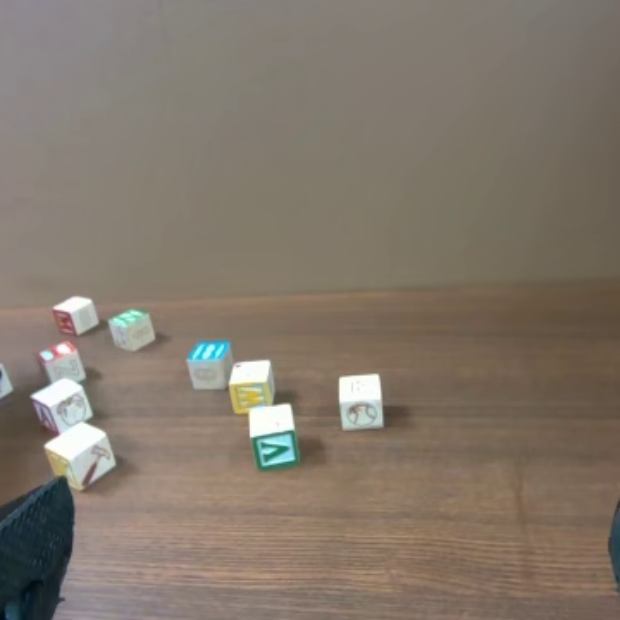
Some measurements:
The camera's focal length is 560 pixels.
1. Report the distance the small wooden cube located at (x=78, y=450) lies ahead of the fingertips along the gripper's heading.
approx. 22.3 cm
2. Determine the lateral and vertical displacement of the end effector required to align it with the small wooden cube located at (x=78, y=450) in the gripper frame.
17.7 cm left and 16.7 cm down
